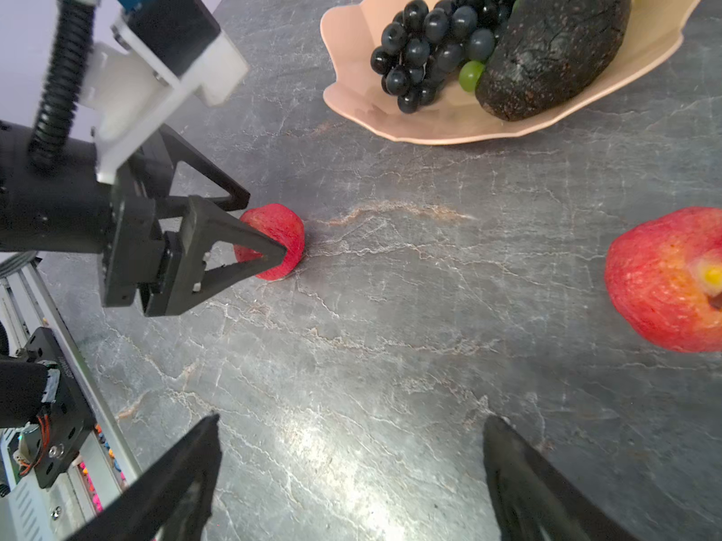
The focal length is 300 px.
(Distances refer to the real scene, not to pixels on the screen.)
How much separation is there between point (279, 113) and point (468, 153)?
0.766 feet

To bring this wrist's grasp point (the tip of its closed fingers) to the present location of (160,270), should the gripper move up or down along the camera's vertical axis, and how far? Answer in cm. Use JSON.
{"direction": "up", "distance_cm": 4.7}

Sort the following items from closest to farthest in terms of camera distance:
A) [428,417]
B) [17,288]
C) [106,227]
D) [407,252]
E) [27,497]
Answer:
1. [106,227]
2. [428,417]
3. [407,252]
4. [27,497]
5. [17,288]

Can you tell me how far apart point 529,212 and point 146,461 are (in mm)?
361

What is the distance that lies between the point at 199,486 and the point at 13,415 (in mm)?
386

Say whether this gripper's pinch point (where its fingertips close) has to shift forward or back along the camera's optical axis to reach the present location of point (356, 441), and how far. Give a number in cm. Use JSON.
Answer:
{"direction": "forward", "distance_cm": 10.6}

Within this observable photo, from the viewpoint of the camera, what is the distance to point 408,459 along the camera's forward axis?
18.8 centimetres

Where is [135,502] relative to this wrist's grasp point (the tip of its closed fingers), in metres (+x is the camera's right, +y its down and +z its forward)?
(-0.042, -0.003, -0.034)

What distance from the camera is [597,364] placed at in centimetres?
16.9

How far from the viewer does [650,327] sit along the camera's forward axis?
0.137 meters

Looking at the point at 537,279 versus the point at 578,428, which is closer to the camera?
the point at 578,428

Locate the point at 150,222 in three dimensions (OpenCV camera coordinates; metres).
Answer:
(-0.102, -0.022, 0.142)

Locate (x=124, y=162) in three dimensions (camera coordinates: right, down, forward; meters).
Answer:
(-0.122, -0.052, 0.149)

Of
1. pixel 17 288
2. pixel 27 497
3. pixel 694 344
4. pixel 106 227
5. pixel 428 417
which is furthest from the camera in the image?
pixel 17 288

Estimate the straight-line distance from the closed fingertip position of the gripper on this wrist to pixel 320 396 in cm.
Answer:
13.3

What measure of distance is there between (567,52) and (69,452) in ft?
1.632

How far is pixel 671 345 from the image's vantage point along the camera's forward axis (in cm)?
13.7

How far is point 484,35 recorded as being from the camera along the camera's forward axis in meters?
0.201

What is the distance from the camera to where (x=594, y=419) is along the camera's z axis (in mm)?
162

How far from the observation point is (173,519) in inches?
3.10

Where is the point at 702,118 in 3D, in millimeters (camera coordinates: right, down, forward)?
(204, -86, 187)

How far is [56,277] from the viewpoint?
0.442 metres

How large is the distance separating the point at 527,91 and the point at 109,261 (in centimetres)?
24.2

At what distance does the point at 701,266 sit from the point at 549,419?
3.70 inches

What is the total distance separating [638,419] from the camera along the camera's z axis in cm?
15.6

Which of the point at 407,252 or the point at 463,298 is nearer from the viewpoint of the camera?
the point at 463,298

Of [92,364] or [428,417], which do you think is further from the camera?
[92,364]
